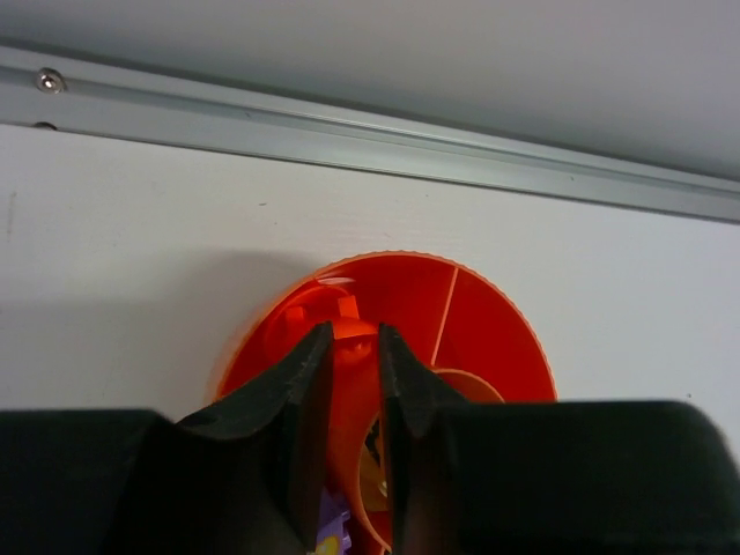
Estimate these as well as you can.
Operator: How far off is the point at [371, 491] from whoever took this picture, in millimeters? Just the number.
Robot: 147
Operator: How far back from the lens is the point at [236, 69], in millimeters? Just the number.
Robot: 268
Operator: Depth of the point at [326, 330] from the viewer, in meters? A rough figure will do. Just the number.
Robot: 0.15
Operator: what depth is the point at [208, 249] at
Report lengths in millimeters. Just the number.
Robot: 240
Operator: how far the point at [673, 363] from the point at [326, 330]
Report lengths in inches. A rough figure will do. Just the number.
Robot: 14
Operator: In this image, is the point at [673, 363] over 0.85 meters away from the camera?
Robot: No.
